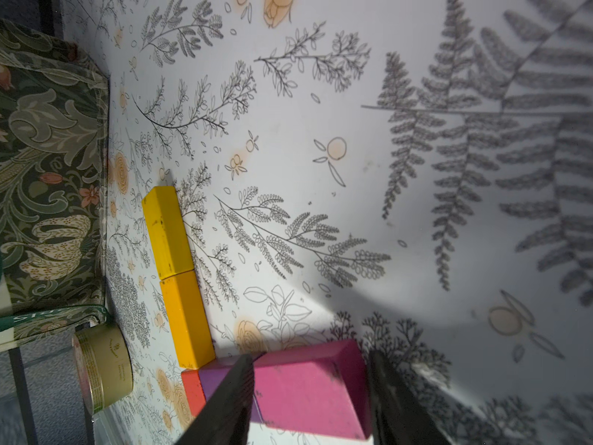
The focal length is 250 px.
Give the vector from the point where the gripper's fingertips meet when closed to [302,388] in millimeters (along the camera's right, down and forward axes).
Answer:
(-2, 12, 8)

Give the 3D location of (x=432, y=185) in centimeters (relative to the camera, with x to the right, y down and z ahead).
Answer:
(4.3, -1.1, 7.6)

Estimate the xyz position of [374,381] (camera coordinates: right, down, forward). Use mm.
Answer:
(28, 52, 87)

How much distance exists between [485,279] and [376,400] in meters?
0.053

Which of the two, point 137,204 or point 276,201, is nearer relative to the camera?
point 276,201

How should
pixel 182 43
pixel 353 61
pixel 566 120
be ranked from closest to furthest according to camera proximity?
pixel 566 120 → pixel 353 61 → pixel 182 43

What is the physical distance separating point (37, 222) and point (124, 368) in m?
0.184

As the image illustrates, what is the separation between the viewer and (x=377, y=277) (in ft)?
0.302

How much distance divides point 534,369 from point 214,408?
8.9 cm

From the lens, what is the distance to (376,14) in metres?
0.082

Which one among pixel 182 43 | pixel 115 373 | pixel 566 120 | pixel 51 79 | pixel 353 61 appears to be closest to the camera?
pixel 566 120

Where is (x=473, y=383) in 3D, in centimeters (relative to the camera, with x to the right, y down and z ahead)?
(5.6, 4.7, 7.5)

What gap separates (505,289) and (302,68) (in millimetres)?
102

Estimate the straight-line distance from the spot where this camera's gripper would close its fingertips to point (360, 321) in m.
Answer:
0.025

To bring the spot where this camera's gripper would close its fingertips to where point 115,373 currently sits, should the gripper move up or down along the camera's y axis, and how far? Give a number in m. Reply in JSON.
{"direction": "down", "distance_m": 0.120}

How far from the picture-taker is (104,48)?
0.254 m

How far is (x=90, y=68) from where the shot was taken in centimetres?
26.9

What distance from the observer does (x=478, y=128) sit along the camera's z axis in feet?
0.221

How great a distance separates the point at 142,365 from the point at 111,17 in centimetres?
33.2

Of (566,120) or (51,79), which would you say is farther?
(51,79)

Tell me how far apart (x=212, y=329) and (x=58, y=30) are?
0.458 metres

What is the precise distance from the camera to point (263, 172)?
12.6 cm

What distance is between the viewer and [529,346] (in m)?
0.065

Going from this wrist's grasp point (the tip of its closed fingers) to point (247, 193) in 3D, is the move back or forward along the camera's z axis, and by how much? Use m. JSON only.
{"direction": "forward", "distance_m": 0.042}

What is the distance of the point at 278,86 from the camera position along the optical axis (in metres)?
0.113

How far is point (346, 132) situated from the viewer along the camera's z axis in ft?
0.308

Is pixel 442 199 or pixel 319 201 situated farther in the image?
pixel 319 201
